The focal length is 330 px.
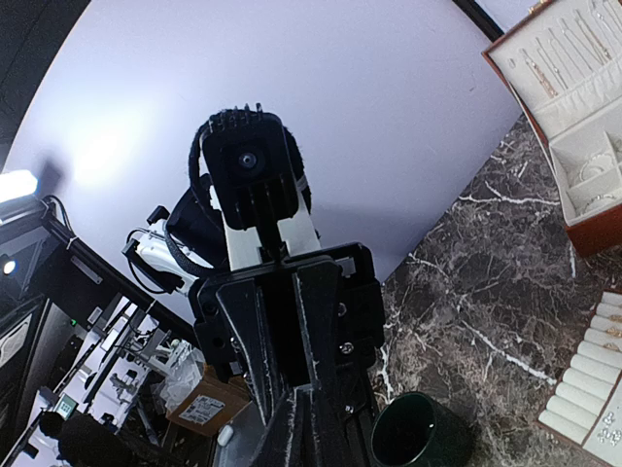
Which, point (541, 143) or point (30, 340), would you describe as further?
point (30, 340)

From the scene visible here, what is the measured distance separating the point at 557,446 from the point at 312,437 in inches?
12.21

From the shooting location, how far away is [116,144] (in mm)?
631

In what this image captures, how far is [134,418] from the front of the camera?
3126mm

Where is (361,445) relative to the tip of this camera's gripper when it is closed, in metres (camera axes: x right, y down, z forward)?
(0.086, 0.258, 0.325)

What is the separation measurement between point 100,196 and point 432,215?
2.477 ft

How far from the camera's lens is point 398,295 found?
0.613m

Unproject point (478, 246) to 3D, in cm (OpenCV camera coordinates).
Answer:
(29.3, 2.0, 50.1)

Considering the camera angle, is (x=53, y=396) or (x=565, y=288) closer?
(x=565, y=288)

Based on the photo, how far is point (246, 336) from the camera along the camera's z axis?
0.410 feet

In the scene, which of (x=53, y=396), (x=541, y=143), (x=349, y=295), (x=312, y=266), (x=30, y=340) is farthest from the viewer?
(x=30, y=340)

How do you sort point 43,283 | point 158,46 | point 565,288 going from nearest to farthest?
point 565,288, point 158,46, point 43,283

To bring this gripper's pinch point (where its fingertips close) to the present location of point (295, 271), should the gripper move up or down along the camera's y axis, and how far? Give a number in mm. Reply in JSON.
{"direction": "up", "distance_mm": 34}

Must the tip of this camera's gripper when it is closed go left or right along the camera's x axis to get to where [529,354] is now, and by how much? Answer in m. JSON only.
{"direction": "right", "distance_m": 0.258}

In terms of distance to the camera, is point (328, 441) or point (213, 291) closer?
point (328, 441)

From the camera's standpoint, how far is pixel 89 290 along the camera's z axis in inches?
30.21

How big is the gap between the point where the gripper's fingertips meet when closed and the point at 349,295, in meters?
0.092

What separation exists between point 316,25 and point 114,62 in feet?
1.442

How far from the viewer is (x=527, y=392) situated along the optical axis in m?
0.273

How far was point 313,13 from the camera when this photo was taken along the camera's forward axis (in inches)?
23.01

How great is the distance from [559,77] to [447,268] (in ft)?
1.193

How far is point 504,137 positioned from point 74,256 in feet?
3.519

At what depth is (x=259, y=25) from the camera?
1.921ft

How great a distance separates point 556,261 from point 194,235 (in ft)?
1.381

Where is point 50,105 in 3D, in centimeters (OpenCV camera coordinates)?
(-59.2, -30.2, 58.7)

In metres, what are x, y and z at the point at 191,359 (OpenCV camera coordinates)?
(-0.296, 0.336, 0.820)

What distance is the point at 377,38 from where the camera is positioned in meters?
0.606
